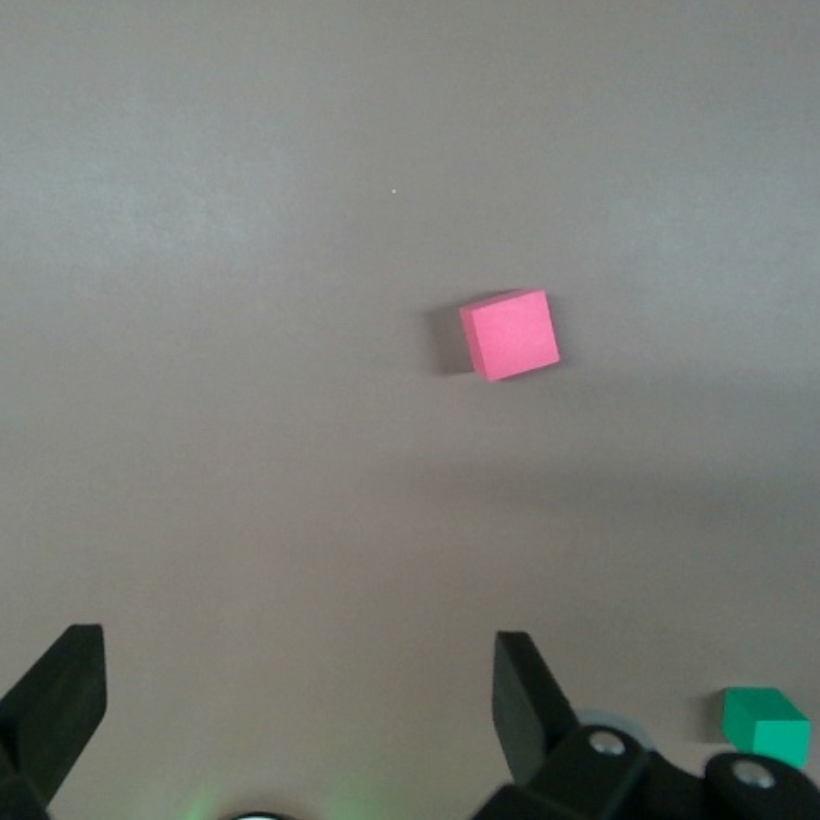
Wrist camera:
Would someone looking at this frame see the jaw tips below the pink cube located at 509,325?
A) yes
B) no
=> A
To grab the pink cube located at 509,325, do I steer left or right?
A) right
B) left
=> A
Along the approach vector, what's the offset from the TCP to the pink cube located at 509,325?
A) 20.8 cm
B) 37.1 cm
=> B
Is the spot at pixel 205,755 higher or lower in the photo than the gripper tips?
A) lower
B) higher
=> A
